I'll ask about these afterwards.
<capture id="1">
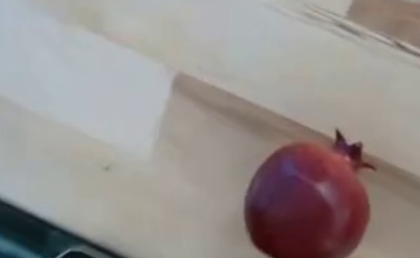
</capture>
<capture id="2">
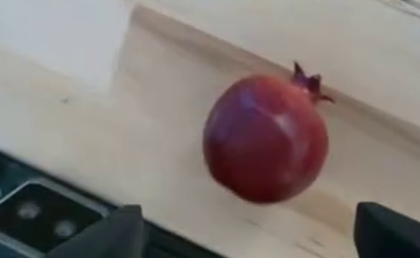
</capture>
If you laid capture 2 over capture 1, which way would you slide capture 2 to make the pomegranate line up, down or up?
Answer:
down
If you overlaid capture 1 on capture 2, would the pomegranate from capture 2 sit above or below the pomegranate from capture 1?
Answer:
above
